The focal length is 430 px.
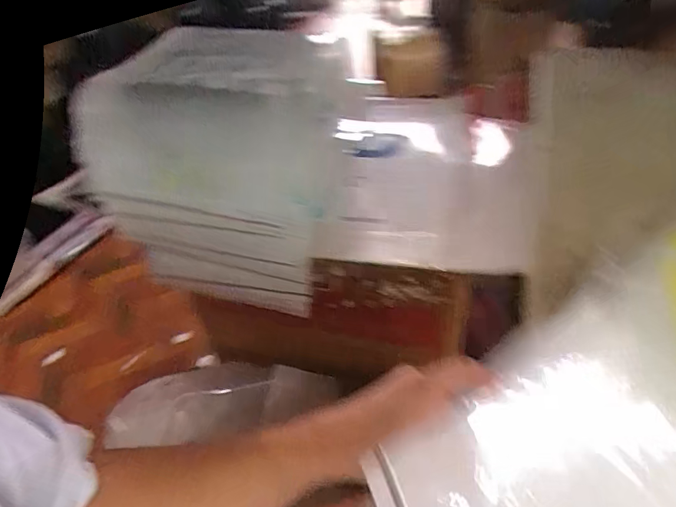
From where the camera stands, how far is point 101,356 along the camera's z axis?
1408 mm

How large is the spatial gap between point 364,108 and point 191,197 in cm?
51.8

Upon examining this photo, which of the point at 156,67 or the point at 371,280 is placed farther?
the point at 371,280

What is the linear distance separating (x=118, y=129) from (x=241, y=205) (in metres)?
0.197

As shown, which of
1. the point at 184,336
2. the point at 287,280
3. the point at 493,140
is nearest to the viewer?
the point at 287,280

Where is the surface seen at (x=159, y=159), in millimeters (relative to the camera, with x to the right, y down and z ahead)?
(-255, -135, 618)

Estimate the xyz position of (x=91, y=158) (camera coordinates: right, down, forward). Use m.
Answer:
(-0.358, -0.137, 0.626)

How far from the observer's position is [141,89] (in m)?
0.612

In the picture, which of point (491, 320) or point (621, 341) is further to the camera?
point (491, 320)

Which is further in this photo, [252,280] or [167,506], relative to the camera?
[252,280]

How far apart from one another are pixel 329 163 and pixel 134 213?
33.5 centimetres

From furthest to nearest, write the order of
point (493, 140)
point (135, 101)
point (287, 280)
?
1. point (493, 140)
2. point (287, 280)
3. point (135, 101)

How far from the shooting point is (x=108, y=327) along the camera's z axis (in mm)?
1494

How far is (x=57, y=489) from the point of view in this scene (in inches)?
11.14

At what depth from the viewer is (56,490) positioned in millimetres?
282

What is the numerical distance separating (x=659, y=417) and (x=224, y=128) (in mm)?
587

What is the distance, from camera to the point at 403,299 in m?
0.797

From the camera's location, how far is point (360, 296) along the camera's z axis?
81.8cm

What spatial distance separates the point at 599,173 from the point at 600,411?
0.667 m

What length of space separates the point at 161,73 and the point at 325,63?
0.354 metres

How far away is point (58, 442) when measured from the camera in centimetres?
30.9

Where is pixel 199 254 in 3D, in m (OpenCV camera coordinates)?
(-0.233, 0.001, 0.726)

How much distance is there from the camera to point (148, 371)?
1.373m
